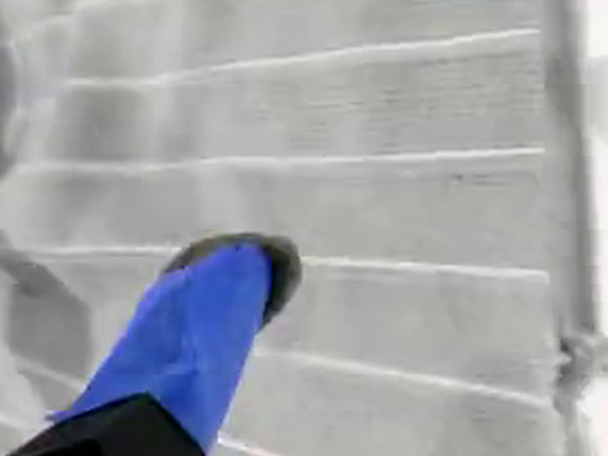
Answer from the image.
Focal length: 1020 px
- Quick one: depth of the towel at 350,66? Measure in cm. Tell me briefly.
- Measured from the camera, the towel at 350,66 is 25 centimetres away.
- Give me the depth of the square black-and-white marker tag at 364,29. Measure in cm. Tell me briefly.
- I don't see a square black-and-white marker tag.
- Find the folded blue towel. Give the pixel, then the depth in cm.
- There isn't a folded blue towel in this view.
